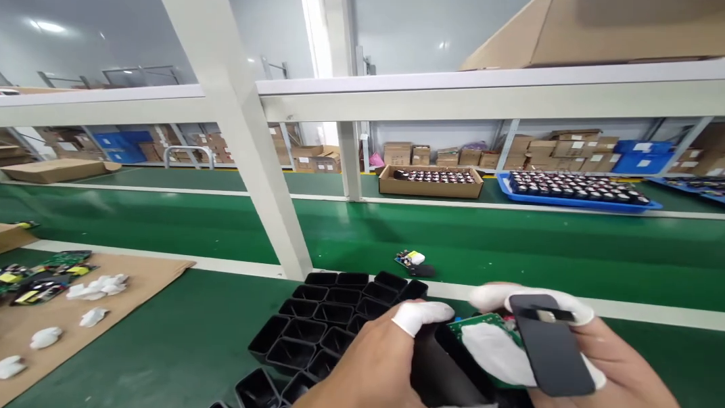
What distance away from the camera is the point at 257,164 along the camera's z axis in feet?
0.943

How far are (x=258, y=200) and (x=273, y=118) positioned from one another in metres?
0.155

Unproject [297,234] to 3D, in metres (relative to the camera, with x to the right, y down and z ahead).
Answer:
(-0.116, 0.072, 0.393)

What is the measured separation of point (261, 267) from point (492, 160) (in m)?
3.485

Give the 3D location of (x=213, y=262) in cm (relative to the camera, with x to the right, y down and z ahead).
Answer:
(-35.2, 18.1, 53.7)

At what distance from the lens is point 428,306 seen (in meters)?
0.161

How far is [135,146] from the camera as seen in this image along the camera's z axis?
13.372 ft

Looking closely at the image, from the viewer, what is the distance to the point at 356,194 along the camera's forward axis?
2.697 feet

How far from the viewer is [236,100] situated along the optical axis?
237 millimetres

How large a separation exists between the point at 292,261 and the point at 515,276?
1.500 ft

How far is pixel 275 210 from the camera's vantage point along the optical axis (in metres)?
0.338

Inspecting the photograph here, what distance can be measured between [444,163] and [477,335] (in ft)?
10.373

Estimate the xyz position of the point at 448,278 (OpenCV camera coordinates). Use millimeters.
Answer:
(182, 204, 442)

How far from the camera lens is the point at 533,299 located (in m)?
0.120

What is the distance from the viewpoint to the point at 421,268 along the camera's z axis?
457 millimetres

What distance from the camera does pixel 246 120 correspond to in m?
0.253
